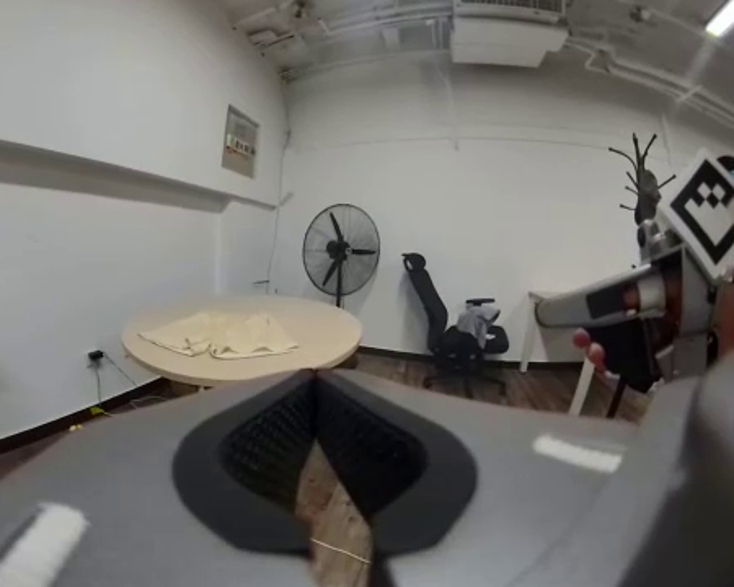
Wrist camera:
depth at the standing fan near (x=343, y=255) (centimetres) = 193.2
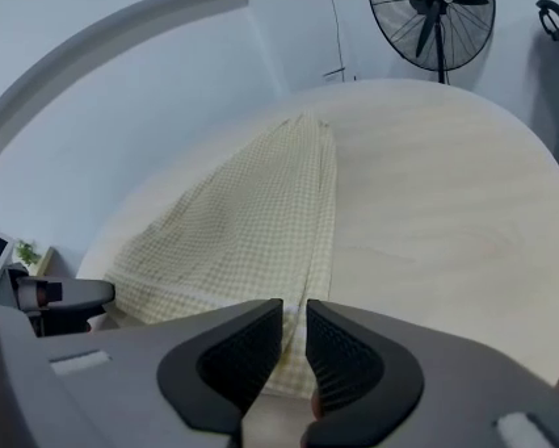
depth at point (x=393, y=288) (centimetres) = 12.0
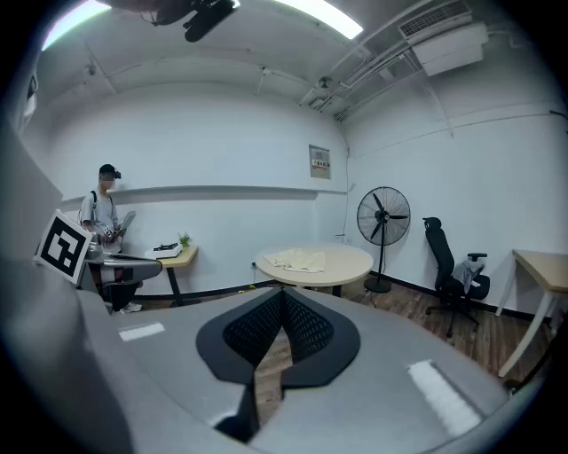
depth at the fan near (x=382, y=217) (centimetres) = 147.7
